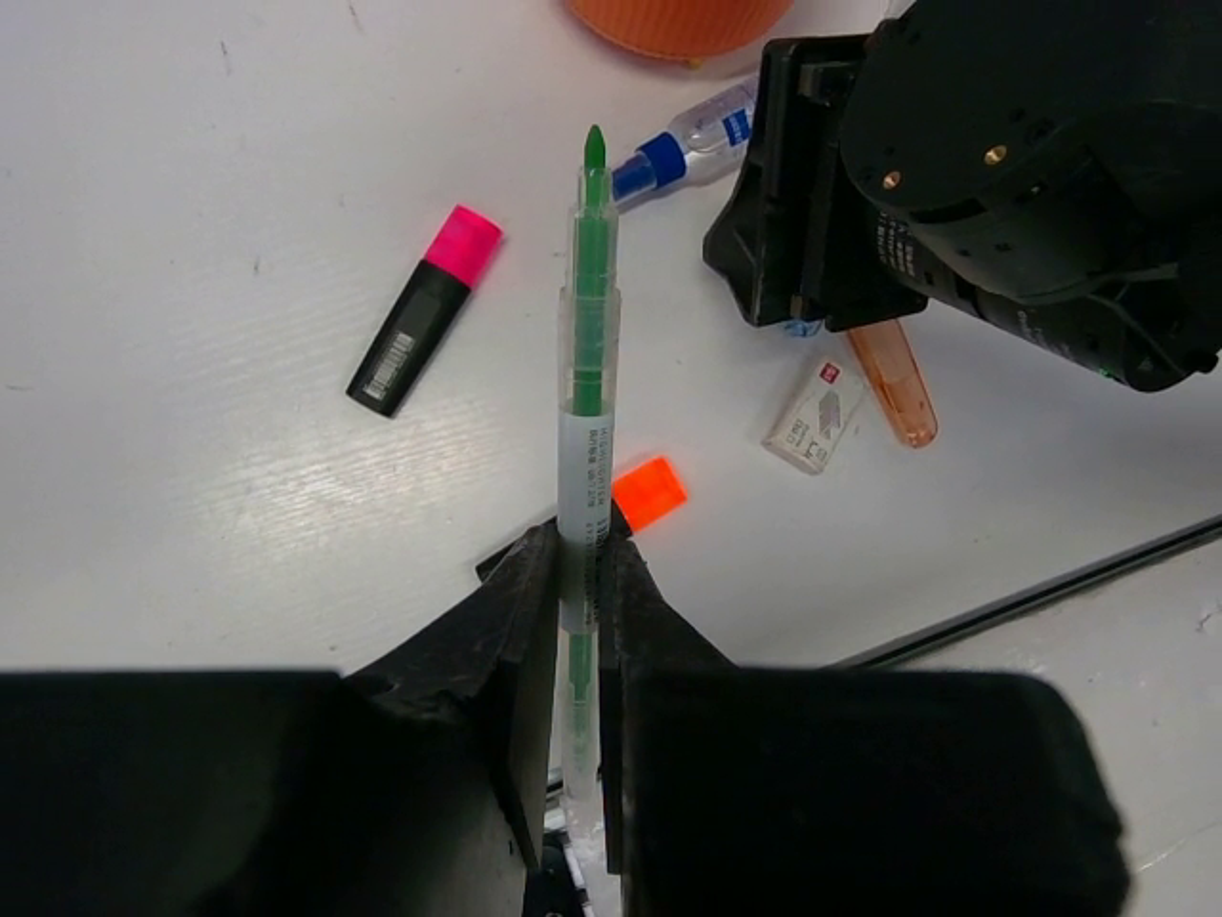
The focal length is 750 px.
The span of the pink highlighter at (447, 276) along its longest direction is 10.4 cm.
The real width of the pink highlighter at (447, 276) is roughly 2.5 cm.
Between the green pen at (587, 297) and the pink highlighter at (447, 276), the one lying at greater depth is the pink highlighter.
